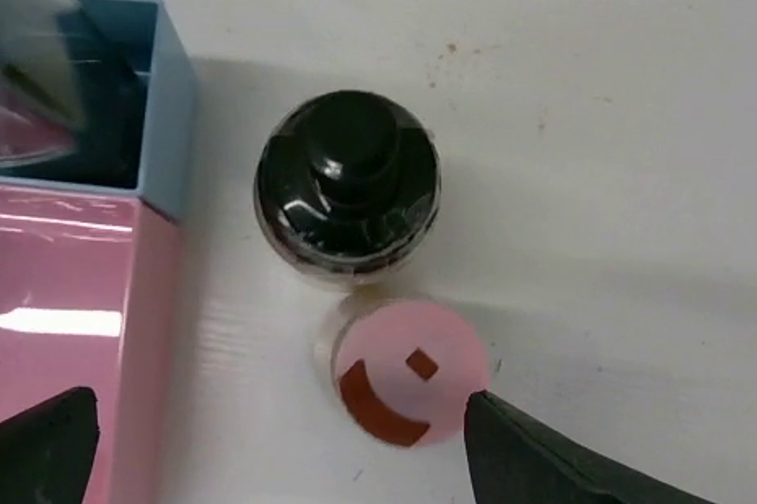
The estimated distance from the black-capped jar at pixel (347, 176) to the pink tray at pixel (54, 290) is 188 millimeters.
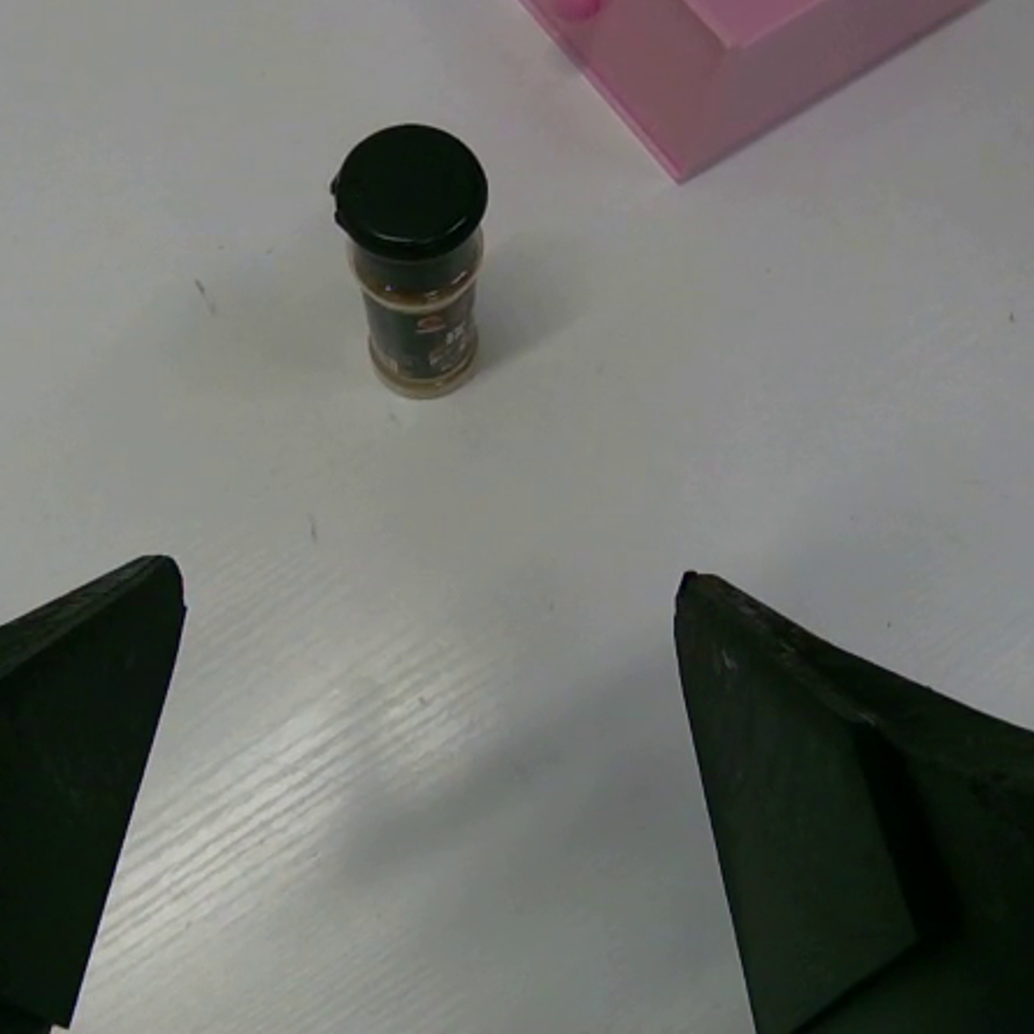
The estimated distance from the pink tray at pixel (709, 24) to the short black-capped jar at pixel (410, 184) is 128 millimeters.
